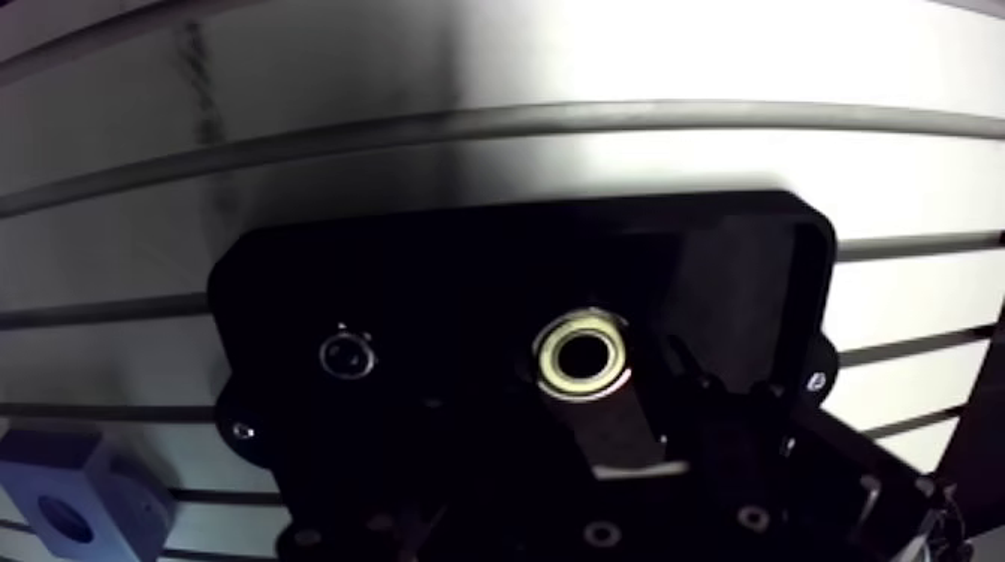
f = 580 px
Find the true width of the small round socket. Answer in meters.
0.017 metres.
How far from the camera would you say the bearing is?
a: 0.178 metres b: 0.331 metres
a
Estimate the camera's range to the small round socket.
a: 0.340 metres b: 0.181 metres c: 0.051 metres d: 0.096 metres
b
